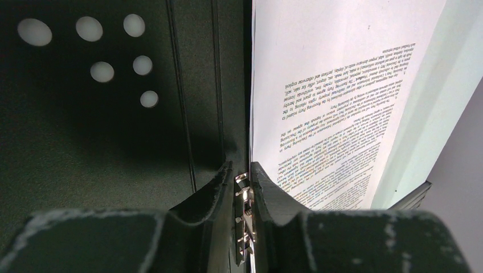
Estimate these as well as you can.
| tool tip to the open folder seen at (114, 160) | 70 millimetres |
| tool tip to the clip seen at (241, 227) | 58 millimetres |
